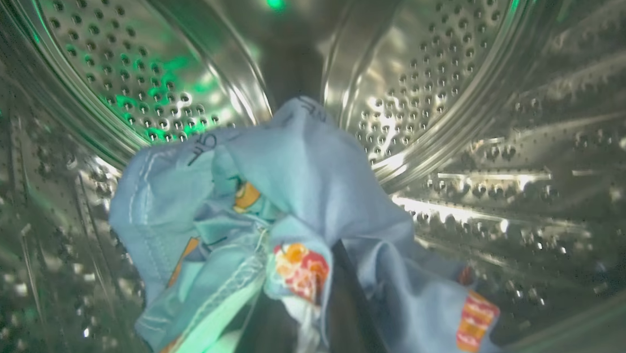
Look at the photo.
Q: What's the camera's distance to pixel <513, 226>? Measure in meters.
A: 0.243 meters
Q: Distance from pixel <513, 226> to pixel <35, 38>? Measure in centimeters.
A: 47.8 centimeters
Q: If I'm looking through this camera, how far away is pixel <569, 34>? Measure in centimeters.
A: 24.6 centimeters
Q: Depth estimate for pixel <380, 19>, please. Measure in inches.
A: 11.2 inches
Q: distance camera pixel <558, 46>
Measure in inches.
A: 10.0 inches
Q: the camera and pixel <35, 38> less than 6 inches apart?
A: Nope
